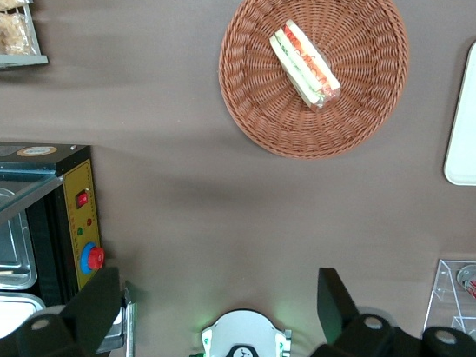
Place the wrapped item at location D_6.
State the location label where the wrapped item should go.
The wrapped item should go at location D_6.

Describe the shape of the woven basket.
The woven basket is round.

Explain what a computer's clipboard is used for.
A clipboard temporarily stores copied or cut data so it can be pasted elsewhere.

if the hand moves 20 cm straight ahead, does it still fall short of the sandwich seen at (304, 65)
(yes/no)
Yes.

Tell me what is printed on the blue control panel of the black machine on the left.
The machine's control panel is yellow, not blue.

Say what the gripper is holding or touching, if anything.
Nothing

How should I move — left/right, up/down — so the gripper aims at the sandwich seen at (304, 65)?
Translate 9.8 cm to the right and 14.0 cm up.

